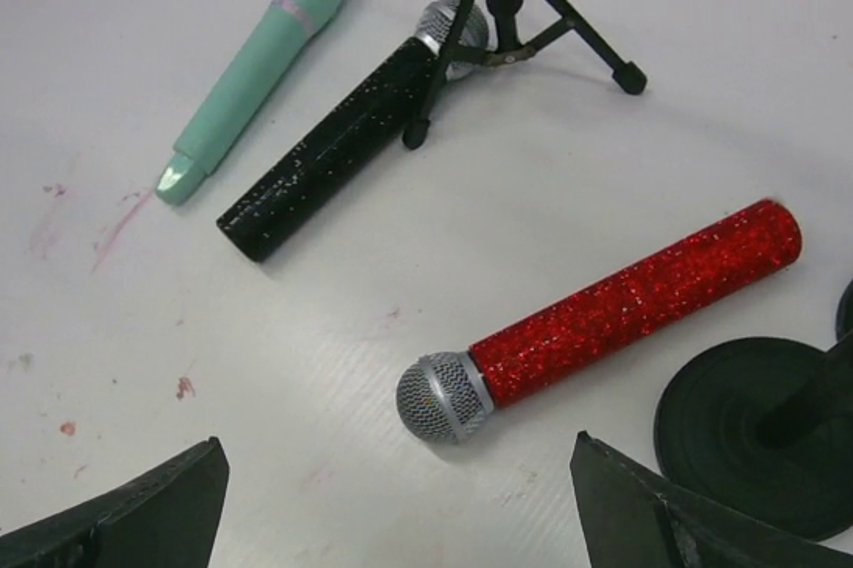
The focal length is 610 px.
Is the red microphone at (452, 389) less than 4.4 in away from the gripper tips or not? (Y/N)
N
Advance the TCP 7.8 in along its approach direction: would it remain short of the black microphone at (375, 112)? (Y/N)
Y
Sideways, where's the round-based stand at (811, 487) compared to the fingertips? Report lengths in inches.
7.7 right
Which way is the teal microphone at (268, 52) from the fingertips, left or right, and how far? Report lengths in inches.
4.2 left
Tell me whether the jaws would still fall short of the round-based stand at (811, 487) once pushed 1 in along their axis. (Y/N)
Y
State the lateral offset of the black microphone at (375, 112) with respect to the gripper tips. Report lengths in inches.
0.9 left
